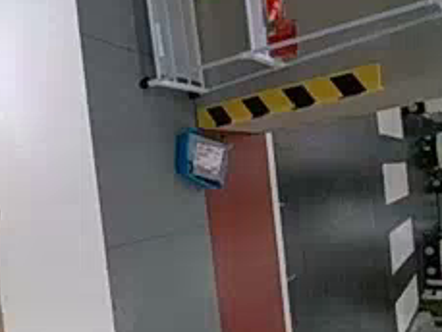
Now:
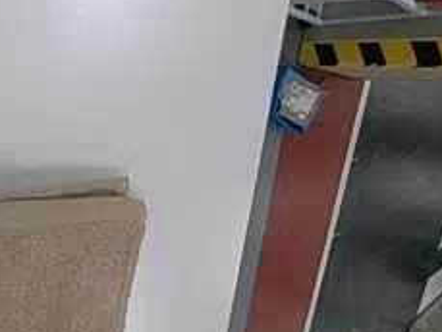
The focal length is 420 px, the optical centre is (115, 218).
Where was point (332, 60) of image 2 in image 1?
[226, 119]
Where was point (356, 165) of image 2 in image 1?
[285, 209]
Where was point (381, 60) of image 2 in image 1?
[265, 110]
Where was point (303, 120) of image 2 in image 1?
[218, 175]
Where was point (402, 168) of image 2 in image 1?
[329, 205]
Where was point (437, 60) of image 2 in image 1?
[308, 100]
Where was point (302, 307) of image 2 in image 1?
out of view
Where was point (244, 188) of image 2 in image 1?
[85, 190]
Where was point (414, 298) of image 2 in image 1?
[389, 326]
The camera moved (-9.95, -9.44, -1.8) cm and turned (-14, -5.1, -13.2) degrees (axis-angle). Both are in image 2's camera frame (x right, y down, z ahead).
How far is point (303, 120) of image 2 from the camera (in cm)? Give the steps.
In image 1: (218, 175)
Lens distortion: small
Corrected for the turn = (218, 175) rotated by (14, 5.1, 13.2) degrees = (285, 97)
Disparity in y = 97 − 120 = -23 px
Pixels from centre = 97 − 218 = -121 px
Depth = (focal length × move down − pixels from centre × move ahead) / disparity = (420 × (-9.44) − (-121) × (-1.8)) / (-23) = (-3964.8 − 217.8) / (-23) = -4182.6 / (-23) = 181.9 cm
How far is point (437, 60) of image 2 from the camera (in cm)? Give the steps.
In image 1: (308, 100)
Lens distortion: small
Corrected for the turn = (308, 100) rotated by (14, 5.1, 13.2) degrees = (415, 32)
Disparity in y = 32 − 60 = -28 px
Pixels from centre = 32 − 218 = -186 px
Depth = (focal length × move down − pixels from centre × move ahead) / disparity = (420 × (-9.44) − (-186) × (-1.8)) / (-28) = (-3964.8 − 334.8) / (-28) = -4299.6 / (-28) = 153.6 cm
